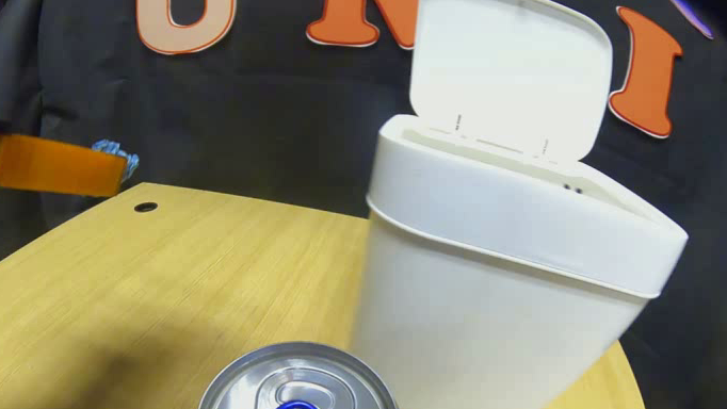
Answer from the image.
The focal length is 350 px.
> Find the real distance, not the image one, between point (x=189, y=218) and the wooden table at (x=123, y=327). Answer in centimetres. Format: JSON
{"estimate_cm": 29.7}
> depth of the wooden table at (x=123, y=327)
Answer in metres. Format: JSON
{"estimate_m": 0.294}
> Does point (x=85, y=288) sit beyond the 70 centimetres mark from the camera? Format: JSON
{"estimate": false}
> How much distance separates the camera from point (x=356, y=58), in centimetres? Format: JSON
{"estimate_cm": 48.5}
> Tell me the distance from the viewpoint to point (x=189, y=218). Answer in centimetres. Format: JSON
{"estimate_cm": 55.8}
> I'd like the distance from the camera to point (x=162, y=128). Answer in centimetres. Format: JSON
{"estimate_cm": 61.5}
